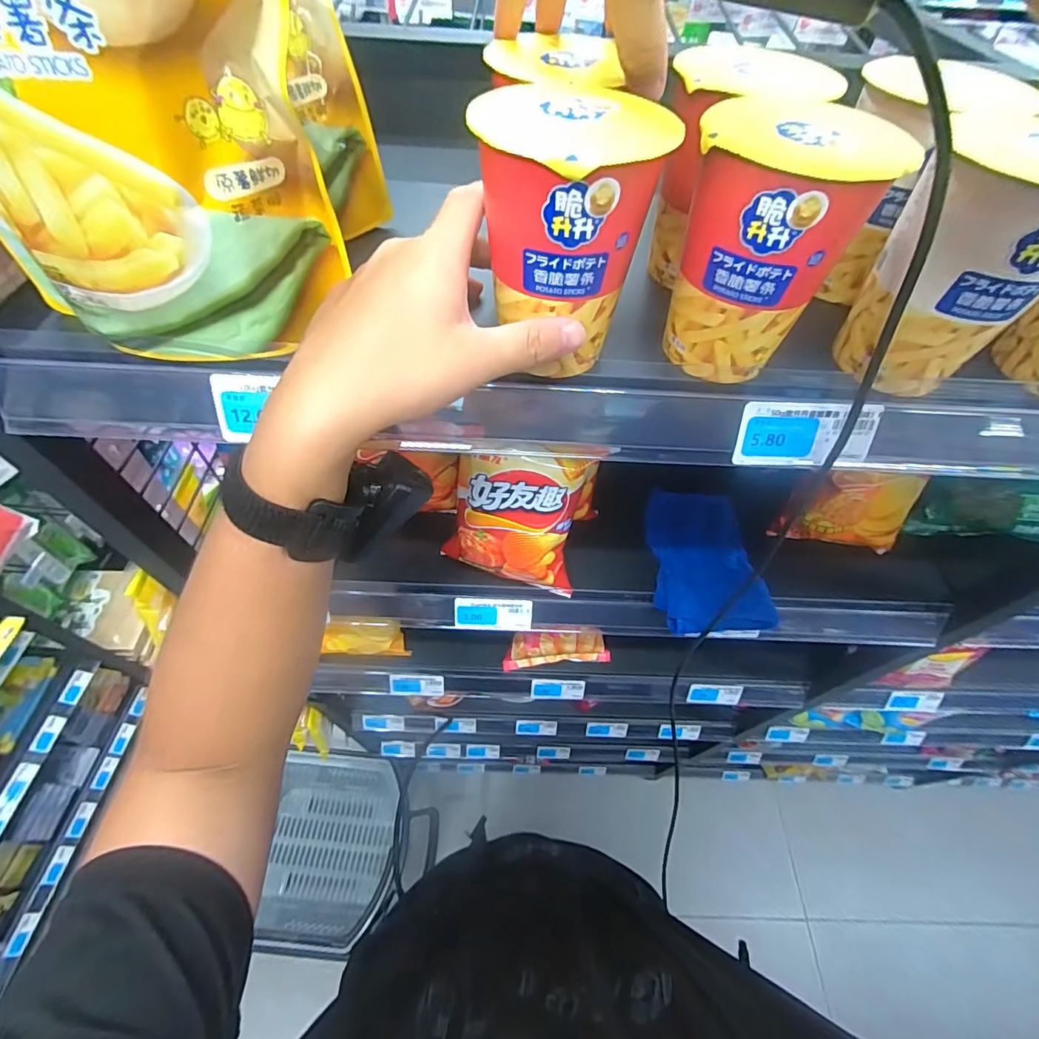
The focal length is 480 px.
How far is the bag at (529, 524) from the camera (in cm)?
43.8
